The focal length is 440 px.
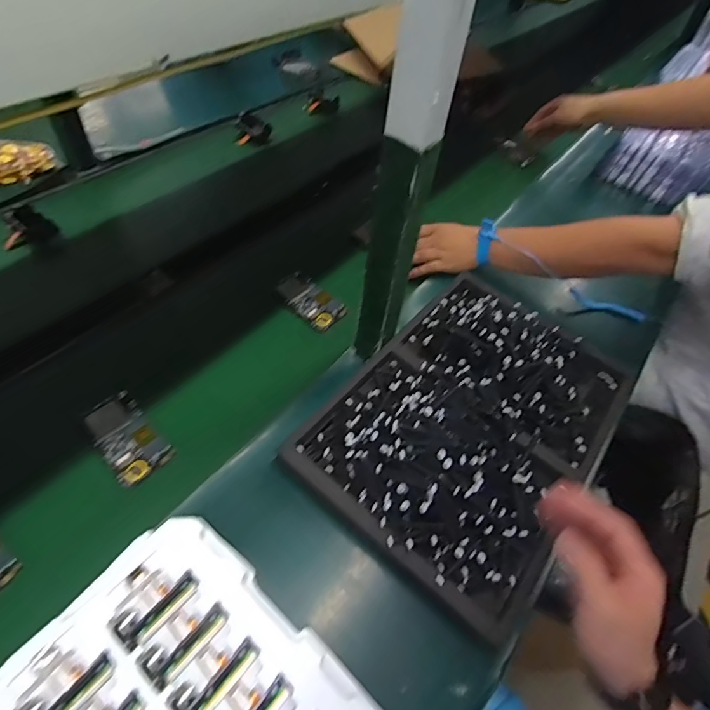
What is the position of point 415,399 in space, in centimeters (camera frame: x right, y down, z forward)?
(7.1, 5.2, 51.8)

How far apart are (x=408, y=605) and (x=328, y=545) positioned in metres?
0.101

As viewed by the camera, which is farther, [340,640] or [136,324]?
[136,324]

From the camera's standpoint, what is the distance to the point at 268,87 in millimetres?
1236

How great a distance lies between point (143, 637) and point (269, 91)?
131.4 centimetres

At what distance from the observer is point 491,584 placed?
1.497 ft

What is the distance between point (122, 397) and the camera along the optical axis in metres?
0.566

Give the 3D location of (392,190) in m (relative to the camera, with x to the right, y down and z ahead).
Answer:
(0.037, -0.160, 0.429)

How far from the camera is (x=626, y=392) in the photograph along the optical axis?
2.069 ft

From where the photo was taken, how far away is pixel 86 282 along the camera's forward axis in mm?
892

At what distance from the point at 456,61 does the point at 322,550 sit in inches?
18.78

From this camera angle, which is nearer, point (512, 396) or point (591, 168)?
point (512, 396)

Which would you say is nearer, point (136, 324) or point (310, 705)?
point (310, 705)

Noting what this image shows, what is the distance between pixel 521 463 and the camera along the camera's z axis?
546 mm

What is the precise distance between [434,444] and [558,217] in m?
0.847

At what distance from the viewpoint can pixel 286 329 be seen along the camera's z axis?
68.2cm

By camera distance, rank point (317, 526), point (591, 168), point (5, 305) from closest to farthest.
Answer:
point (317, 526) → point (5, 305) → point (591, 168)

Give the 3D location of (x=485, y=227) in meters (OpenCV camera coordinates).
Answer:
(0.219, -0.213, 0.741)

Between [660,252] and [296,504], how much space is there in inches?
23.04

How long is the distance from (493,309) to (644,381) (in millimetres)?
468

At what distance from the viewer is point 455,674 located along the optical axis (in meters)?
0.424

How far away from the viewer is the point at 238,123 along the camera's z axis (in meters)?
1.005

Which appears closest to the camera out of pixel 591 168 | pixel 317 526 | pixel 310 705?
pixel 310 705
